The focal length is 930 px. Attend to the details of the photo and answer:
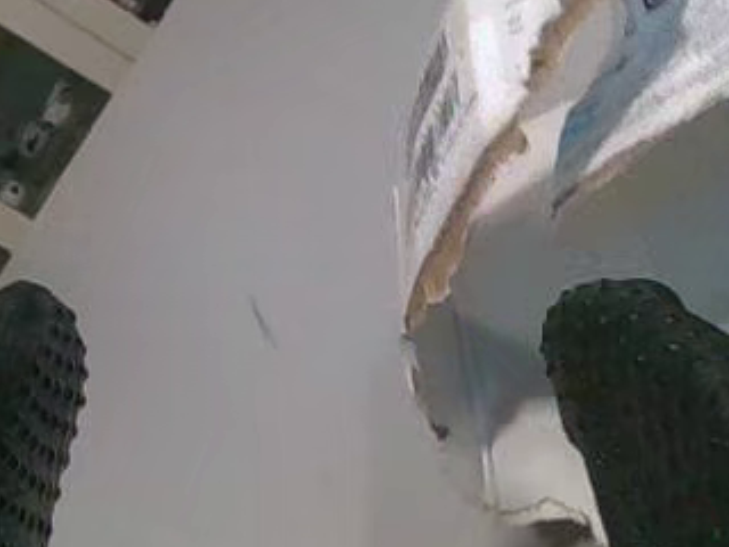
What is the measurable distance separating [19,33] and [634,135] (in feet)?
3.940

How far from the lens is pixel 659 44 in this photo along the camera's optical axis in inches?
5.85

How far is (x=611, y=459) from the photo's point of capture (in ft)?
0.299

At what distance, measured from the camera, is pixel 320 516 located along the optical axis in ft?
0.709

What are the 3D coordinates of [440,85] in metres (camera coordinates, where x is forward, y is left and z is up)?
(0.165, -0.013, 0.033)

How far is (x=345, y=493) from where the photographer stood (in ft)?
0.699

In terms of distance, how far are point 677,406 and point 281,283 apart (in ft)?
0.731

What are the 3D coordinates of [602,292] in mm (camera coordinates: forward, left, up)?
(101, -25, -2)

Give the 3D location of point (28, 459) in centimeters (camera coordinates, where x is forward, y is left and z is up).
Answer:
(8.2, 3.1, -1.7)

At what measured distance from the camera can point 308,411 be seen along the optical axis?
0.802 ft

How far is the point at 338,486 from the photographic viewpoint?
217 mm

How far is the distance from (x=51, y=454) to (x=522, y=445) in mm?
97

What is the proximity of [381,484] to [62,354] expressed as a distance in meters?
0.122

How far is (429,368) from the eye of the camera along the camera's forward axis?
6.59 inches

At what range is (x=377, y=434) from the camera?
215mm

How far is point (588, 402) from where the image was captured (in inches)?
3.78
